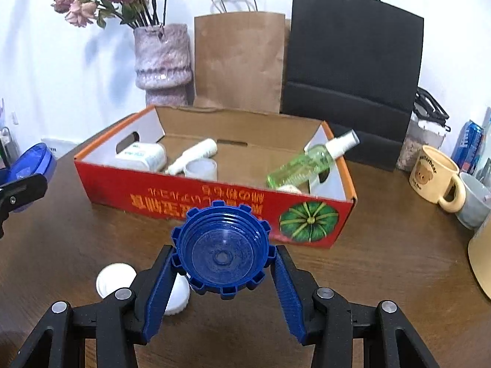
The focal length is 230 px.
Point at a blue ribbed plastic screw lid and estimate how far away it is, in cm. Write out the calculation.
Pixel: (224, 250)
Edges: (186, 217), (260, 281)
Apparent span = sqrt((260 - 186)**2 + (281 - 217)**2) = 98 px
Real span ~ 5.0 cm
Depth = focal length * real span / apparent span = 230 * 5.0 / 98 = 11.7 cm
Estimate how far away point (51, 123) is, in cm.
80.5
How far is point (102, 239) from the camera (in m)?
0.23
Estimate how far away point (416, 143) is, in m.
0.33
